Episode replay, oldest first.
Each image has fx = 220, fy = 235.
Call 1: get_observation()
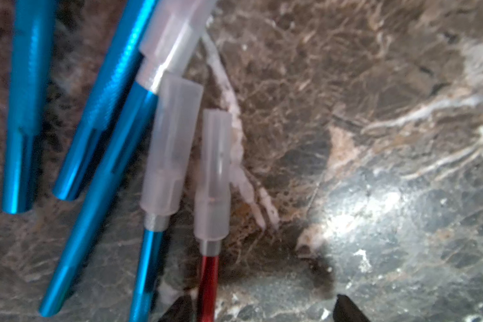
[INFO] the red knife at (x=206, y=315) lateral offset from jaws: Left by 23 mm.
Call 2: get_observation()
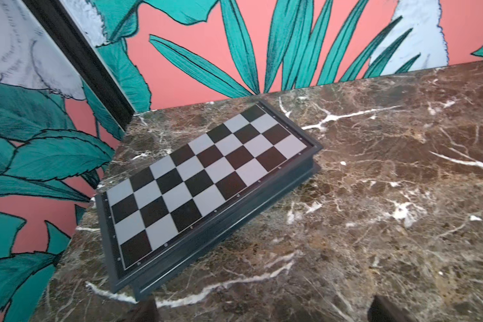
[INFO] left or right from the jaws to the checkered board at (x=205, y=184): Left.
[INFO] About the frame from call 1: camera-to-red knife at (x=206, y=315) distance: 91 mm.
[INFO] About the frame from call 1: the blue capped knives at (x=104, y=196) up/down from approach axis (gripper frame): Up by 51 mm.
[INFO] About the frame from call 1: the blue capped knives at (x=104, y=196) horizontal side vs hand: Left.
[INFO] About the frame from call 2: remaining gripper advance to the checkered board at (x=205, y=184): 165 mm.
